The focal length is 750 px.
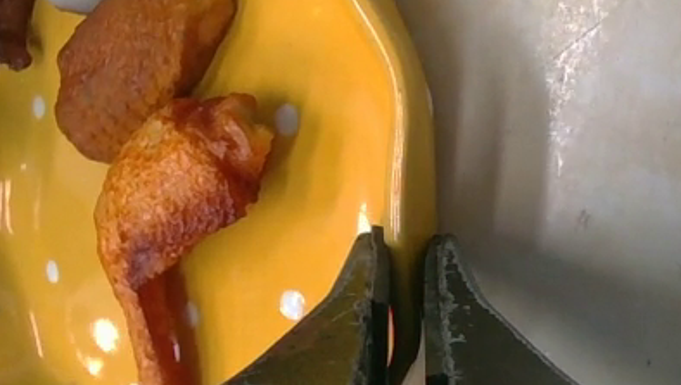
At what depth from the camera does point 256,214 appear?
0.178m

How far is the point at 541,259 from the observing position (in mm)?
138

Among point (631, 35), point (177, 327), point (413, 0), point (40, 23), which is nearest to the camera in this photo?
point (631, 35)

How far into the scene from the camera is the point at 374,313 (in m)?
0.105

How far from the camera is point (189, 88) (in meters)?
0.181

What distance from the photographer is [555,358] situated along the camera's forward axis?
138 mm

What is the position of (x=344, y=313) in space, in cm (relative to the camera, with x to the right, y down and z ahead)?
(0.1, 1.6, 10.3)

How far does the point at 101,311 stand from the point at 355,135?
0.115 m

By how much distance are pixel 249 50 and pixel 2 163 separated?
0.411ft

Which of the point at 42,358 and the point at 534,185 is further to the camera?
the point at 42,358

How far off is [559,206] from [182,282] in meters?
0.103

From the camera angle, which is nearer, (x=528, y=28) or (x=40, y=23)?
(x=528, y=28)

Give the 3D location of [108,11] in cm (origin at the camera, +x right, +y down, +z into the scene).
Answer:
(-5.5, -4.3, 18.4)

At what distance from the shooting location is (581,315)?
133 millimetres

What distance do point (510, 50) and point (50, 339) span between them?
0.179 meters

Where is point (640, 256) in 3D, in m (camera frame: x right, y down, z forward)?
(0.052, 0.011, 0.124)

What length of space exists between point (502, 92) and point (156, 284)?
97mm

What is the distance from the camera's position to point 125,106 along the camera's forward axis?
0.185 metres

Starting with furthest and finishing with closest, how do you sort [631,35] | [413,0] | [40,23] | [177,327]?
[40,23] > [177,327] > [413,0] > [631,35]

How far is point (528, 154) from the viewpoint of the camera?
0.139m

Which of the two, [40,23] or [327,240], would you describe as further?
[40,23]

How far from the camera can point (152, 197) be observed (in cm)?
16.6

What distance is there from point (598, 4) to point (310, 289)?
0.283 ft
